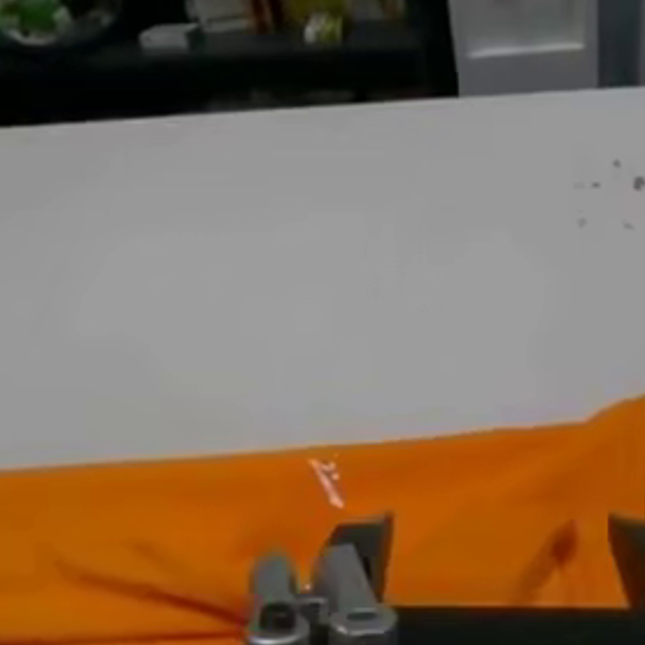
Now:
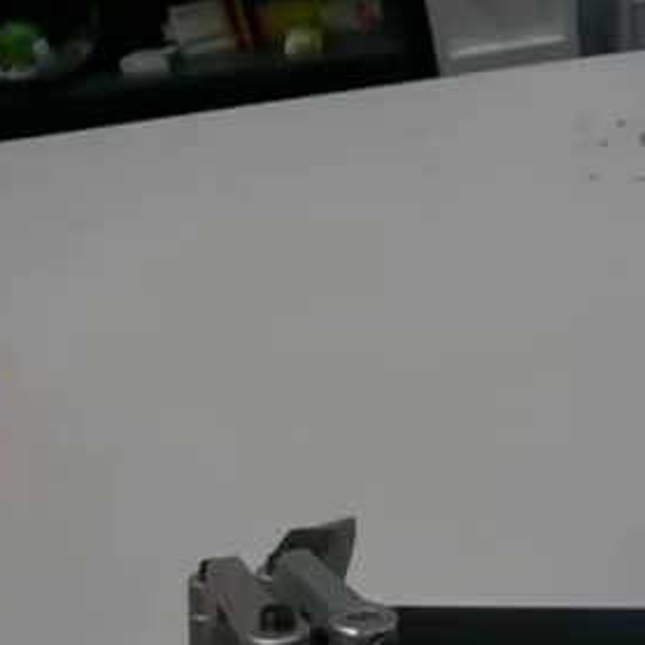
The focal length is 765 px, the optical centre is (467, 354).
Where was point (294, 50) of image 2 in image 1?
[314, 36]
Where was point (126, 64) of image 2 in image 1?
[146, 38]
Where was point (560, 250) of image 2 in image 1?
[544, 293]
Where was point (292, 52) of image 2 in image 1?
[311, 39]
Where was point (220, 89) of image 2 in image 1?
[237, 71]
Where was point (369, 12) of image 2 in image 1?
[391, 4]
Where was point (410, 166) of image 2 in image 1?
[409, 190]
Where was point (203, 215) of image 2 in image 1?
[203, 224]
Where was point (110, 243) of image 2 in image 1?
[110, 245]
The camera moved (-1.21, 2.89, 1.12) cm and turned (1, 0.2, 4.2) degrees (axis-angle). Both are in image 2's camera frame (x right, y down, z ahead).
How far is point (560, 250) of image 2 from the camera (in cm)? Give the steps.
In image 1: (544, 293)
Lens distortion: small
Corrected for the turn = (544, 293) rotated by (-1, -0.2, -4.2) degrees = (537, 301)
Parallax in y = 301 - 250 = 51 px
Pixels from centre = 301 - 354 = -53 px
Depth = (focal length · move down - pixels from centre · move ahead) / parallax = (765 · 2.89 - (-53) · 1.12) / 51 = (2210.85 - (-59.36)) / 51 = 2270.21 / 51 = 44.5 cm
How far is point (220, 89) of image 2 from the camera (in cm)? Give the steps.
In image 1: (237, 71)
Lens distortion: small
Corrected for the turn = (237, 71) rotated by (-1, -0.2, -4.2) degrees = (216, 103)
Parallax in y = 103 - 89 = 14 px
Pixels from centre = 103 - 354 = -251 px
Depth = (focal length · move down - pixels from centre · move ahead) / parallax = (765 · 2.89 - (-251) · 1.12) / 14 = (2210.85 - (-281.12)) / 14 = 2491.97 / 14 = 178.0 cm
